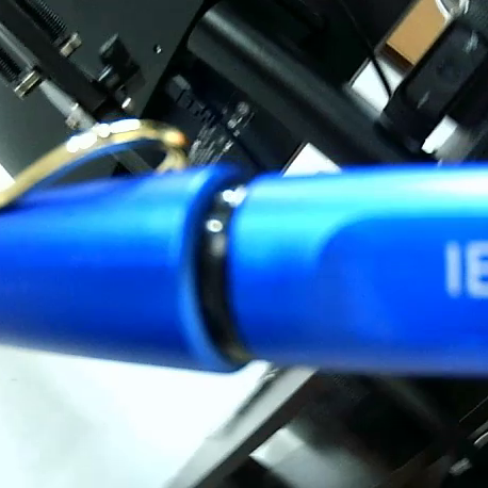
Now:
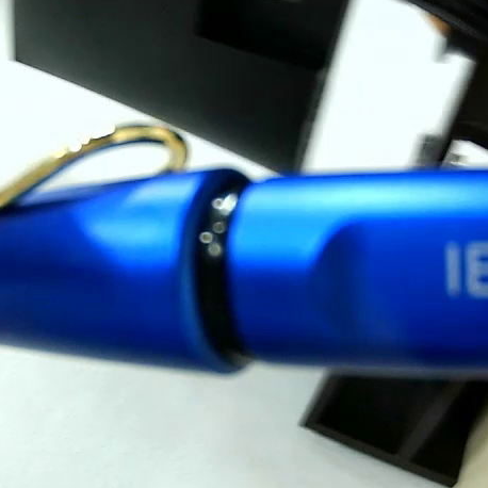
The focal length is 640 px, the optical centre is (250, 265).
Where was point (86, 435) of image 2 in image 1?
out of view
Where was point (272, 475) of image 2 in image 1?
out of view
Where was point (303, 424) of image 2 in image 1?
out of view
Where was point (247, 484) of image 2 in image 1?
out of view
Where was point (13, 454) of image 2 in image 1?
out of view
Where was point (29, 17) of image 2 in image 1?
out of view
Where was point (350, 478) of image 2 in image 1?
out of view
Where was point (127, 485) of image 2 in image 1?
out of view
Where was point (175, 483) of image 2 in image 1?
out of view
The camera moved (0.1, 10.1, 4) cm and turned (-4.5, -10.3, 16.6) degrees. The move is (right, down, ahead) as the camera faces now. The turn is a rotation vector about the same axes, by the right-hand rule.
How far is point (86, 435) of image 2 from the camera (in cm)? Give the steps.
In image 1: out of view, so can't triangulate
Depth ≈ 43.4 cm
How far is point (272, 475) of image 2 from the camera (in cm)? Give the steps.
In image 1: out of view, so can't triangulate
Depth ≈ 41.8 cm
